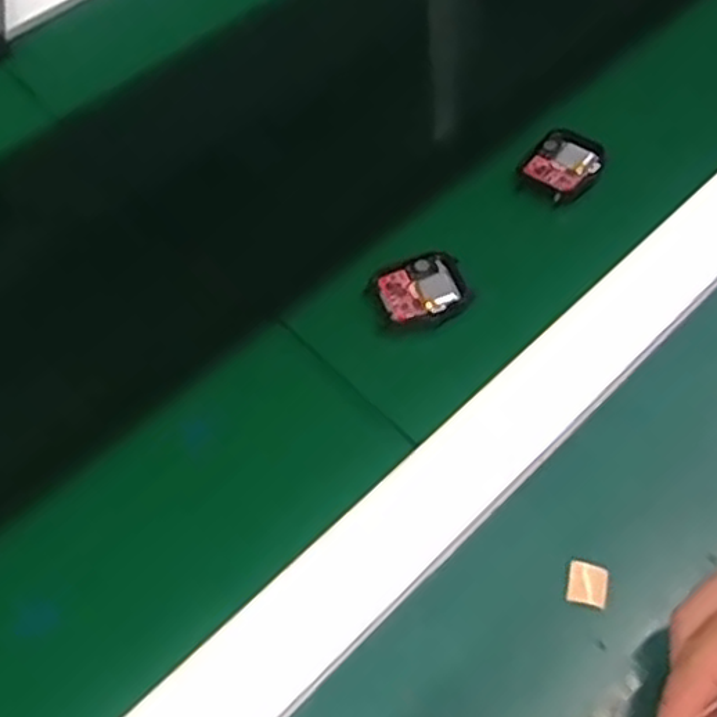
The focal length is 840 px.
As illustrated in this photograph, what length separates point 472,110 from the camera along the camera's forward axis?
0.985 meters

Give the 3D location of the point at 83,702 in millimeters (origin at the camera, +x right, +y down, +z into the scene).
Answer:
(-113, 141, 375)

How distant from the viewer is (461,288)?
0.410 metres

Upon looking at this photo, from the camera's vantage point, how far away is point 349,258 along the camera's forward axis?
1.124 metres

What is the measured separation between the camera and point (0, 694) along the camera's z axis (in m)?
0.366

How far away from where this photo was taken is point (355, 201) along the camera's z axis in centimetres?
110.6

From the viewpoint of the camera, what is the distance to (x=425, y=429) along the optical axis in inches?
14.98

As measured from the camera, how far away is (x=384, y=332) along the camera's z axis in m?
0.409

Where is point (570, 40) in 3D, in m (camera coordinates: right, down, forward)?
(0.236, -0.353, 0.889)

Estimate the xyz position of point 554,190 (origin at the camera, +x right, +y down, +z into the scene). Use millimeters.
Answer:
(105, -91, 436)

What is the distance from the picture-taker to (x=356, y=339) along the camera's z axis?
40.8cm

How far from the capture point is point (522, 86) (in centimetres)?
94.5
